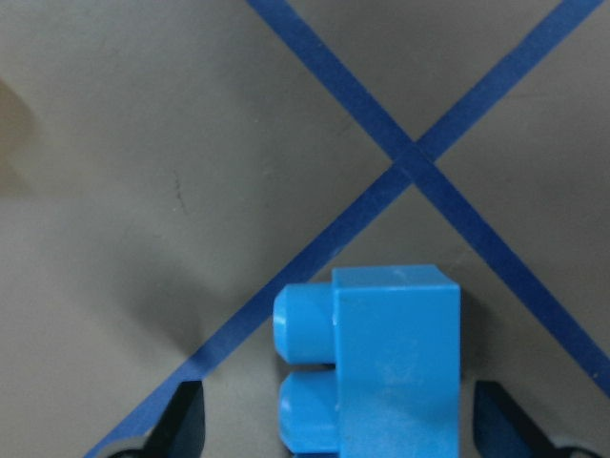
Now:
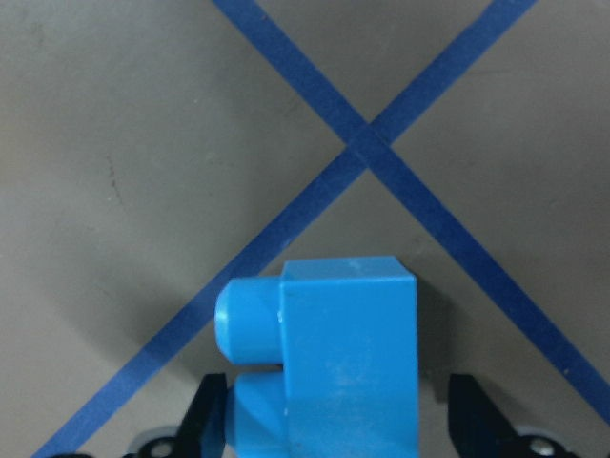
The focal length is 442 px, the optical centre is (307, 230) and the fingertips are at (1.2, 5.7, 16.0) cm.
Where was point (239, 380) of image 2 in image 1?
[292, 378]
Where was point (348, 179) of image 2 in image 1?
[394, 194]
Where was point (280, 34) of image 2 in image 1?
[335, 61]
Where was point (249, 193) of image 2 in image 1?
[302, 205]
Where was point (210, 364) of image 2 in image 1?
[261, 362]
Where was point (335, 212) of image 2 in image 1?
[382, 223]
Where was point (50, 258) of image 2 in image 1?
[118, 263]
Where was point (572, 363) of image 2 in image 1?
[601, 367]
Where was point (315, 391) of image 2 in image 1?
[364, 389]
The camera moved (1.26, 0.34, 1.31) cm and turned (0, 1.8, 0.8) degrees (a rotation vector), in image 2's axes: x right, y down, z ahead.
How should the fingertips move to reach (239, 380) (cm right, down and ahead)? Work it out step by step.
In image 1: (292, 378)
Lens distortion: small
With the camera's turn undone = (292, 378) rotated by (0, -1.8, -0.8) degrees = (280, 379)
Parallax in x = 280 - 239 = 41 px
Pixels from centre = 280 - 307 = -27 px
Depth = (focal length * move right - pixels from centre * move ahead) / parallax = (442 * 1.26 - (-27) * 1.31) / 41 = (556.92 - (-35.37)) / 41 = 592.29 / 41 = 14.4 cm
Right of the camera = (x - centre x) * depth / focal length = (239 - 307) * 14.4 / 442 = -2.2 cm
Down from the camera = (y - centre y) * depth / focal length = (380 - 230) * 14.4 / 442 = 4.9 cm
From the fingertips = (right, down, depth) - fingertips = (-2.2, 4.9, 14.4) - (1.2, 5.7, 16.0) = (-3.4, -0.8, -1.6) cm
Between the fingers? maybe
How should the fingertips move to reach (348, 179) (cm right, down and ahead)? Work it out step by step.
In image 1: (394, 194)
Lens distortion: small
With the camera's turn undone = (394, 194) rotated by (0, -1.8, -0.8) degrees = (379, 193)
Parallax in x = 379 - 348 = 31 px
Pixels from centre = 379 - 307 = 72 px
Depth = (focal length * move right - pixels from centre * move ahead) / parallax = (442 * 1.26 - 72 * 1.31) / 31 = (556.92 - 94.32) / 31 = 462.6 / 31 = 14.9 cm
Right of the camera = (x - centre x) * depth / focal length = (348 - 307) * 14.9 / 442 = 1.4 cm
Down from the camera = (y - centre y) * depth / focal length = (179 - 230) * 14.9 / 442 = -1.7 cm
From the fingertips = (right, down, depth) - fingertips = (1.4, -1.7, 14.9) - (1.2, 5.7, 16.0) = (0.2, -7.4, -1.1) cm
Between the fingers? no
